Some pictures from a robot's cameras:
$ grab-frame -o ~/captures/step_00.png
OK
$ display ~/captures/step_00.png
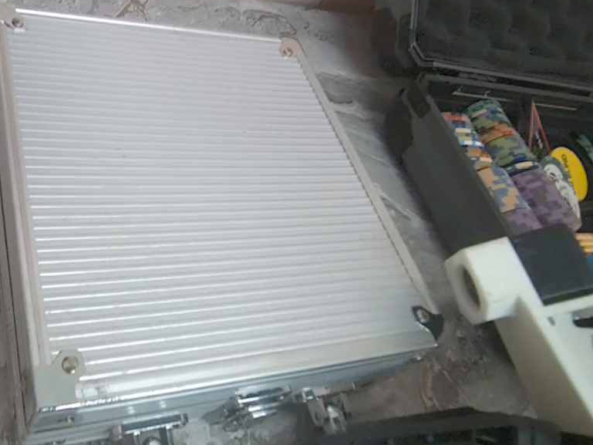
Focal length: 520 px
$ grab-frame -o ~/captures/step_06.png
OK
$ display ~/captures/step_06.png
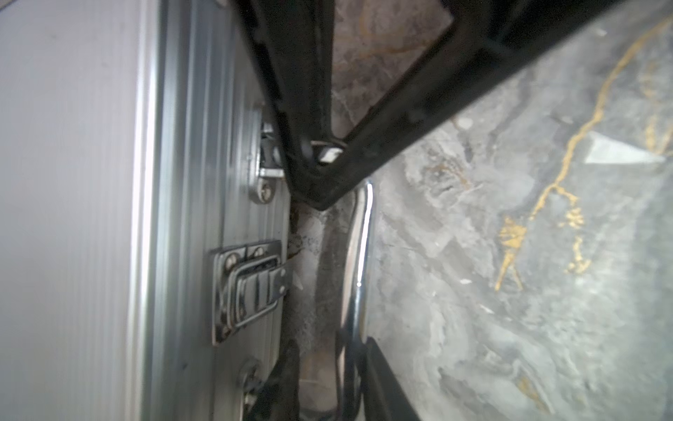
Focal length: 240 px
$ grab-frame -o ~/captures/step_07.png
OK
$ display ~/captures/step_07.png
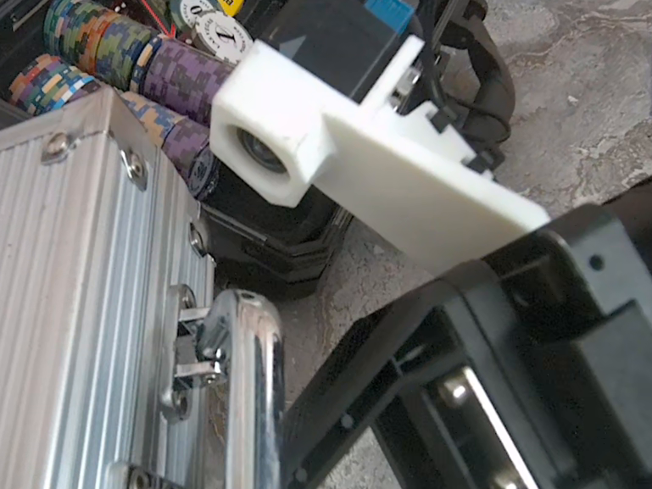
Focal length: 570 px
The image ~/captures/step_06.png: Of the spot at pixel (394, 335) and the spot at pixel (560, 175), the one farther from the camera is the spot at pixel (394, 335).
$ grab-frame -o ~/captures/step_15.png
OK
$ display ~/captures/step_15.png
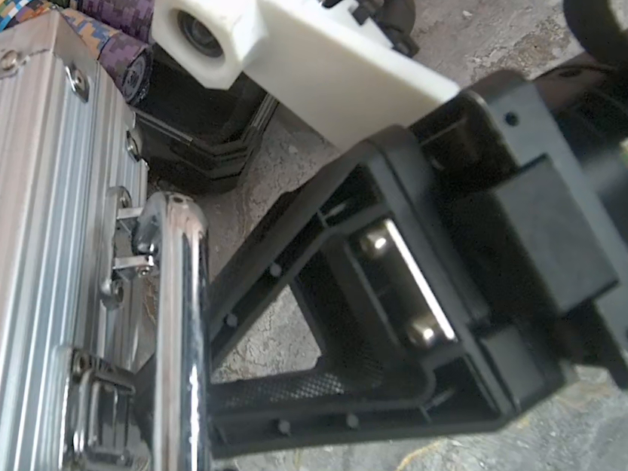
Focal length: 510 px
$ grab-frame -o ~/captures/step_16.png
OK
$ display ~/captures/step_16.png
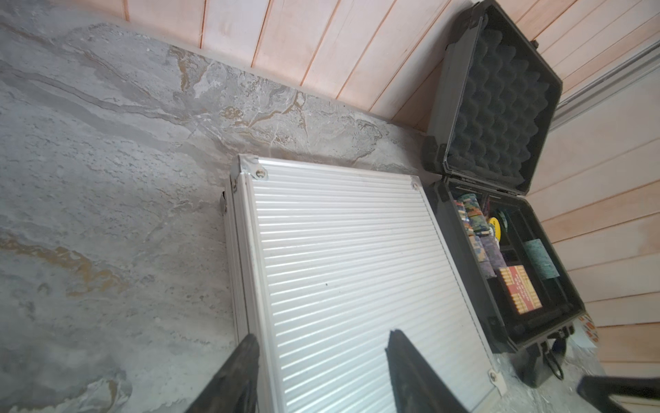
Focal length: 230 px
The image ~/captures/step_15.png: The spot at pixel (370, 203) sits 4.6 in from the camera.
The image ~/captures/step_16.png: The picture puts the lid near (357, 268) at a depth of 6.7 in.
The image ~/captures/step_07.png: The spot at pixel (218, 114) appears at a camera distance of 5.6 in.
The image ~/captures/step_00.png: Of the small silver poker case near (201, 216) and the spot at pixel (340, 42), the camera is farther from the spot at pixel (340, 42).
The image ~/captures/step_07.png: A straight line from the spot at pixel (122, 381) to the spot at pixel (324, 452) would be 1.8 in long.
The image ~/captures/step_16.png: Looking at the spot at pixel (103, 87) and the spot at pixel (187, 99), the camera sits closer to the spot at pixel (103, 87).
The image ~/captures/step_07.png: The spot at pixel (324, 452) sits 4.7 in from the camera.
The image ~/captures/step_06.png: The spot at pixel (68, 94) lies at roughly 2.4 in from the camera.
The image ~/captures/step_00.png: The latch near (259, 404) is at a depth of 9.1 in.
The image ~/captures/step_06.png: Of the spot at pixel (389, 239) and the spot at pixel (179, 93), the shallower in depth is the spot at pixel (179, 93).
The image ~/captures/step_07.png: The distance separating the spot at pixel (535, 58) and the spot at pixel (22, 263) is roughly 16.4 in.
